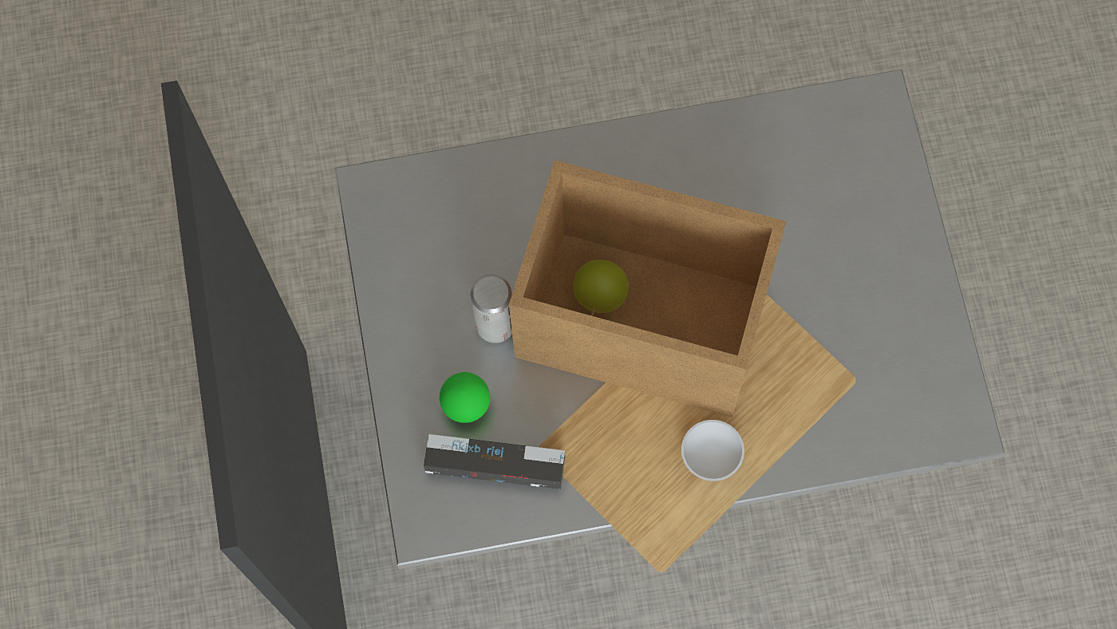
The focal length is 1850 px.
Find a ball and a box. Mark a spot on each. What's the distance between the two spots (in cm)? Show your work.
Ball: at (464, 397), depth: about 239.1 cm
Box: at (495, 461), depth: about 239.0 cm
Gap in the image plane: about 9.2 cm
Depth gap = 239.1 - 239.0 = 0.1 cm
Distance = sqrt(gap in the image plane^2 + depth gap^2) = sqrt(9.2^2 + 0.1^2) = 9.2 cm
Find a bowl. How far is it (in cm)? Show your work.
Location: (712, 450)
Edges: (681, 450), (744, 450)
Apparent size = 744 - 681 = 63 px
Actual size: about 8.1 cm
Distance from the camera = focal length * actual size / apparent size = 1850 * 8.1 / 63 = 237.9 cm
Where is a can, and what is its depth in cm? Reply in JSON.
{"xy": [491, 308], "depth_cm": 235.6}
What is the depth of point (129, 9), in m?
3.545
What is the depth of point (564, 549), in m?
3.204
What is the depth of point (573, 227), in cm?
249.2
